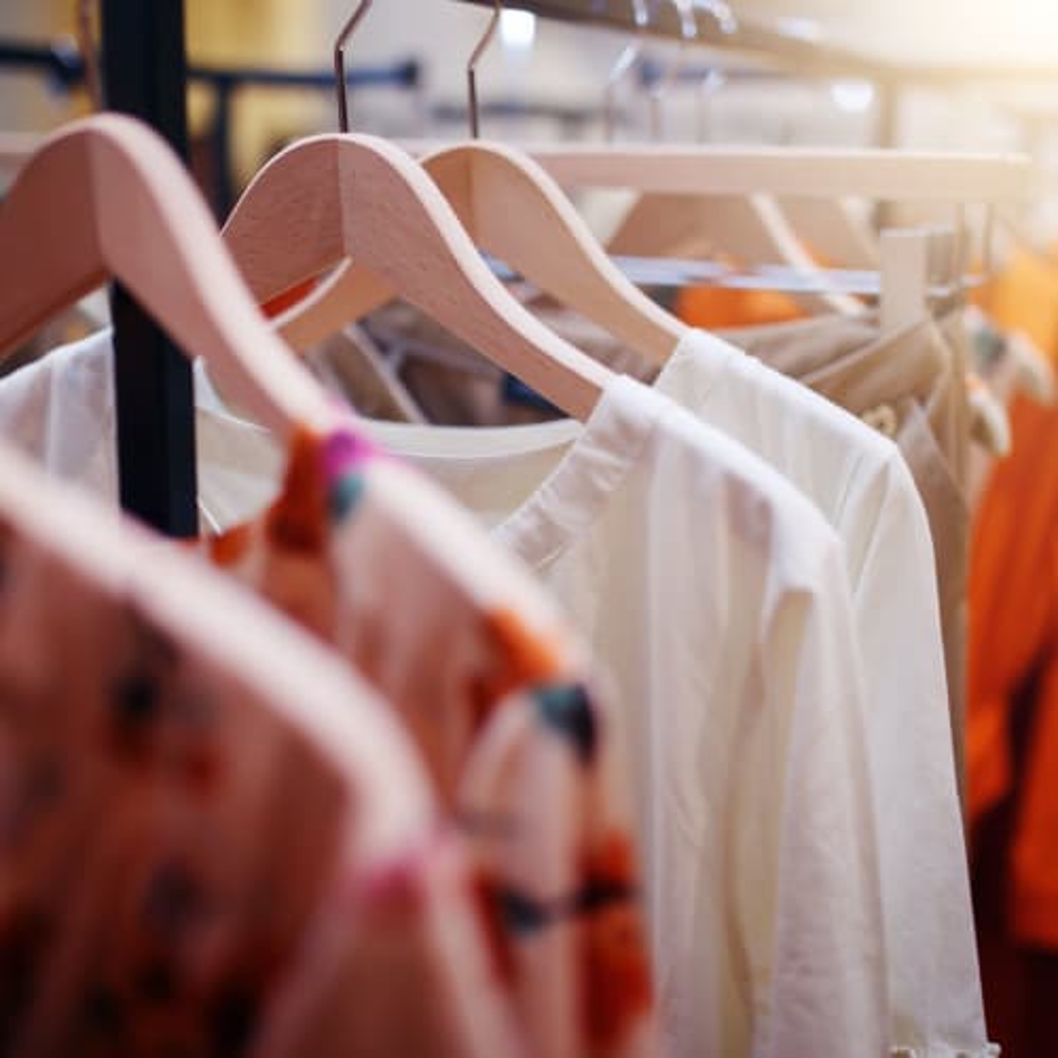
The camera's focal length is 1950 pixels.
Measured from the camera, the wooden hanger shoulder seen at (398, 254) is one thousand five millimetres away.
